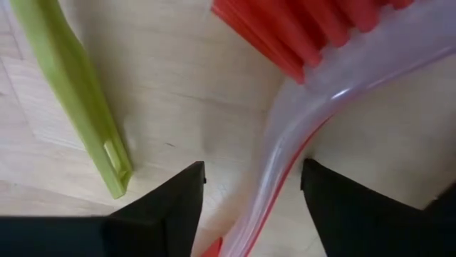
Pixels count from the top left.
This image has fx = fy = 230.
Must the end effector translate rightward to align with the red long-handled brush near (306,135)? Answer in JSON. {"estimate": true}
